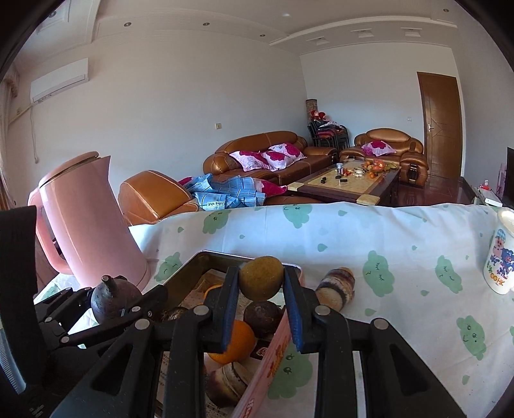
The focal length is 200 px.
Could you estimate how far the small brownish-yellow fruit at 261,276 is from the camera in mm? Just the number. 109
How wide must the gripper open to fit around the small brownish-yellow fruit at 261,276 in mm? Just the number. 26
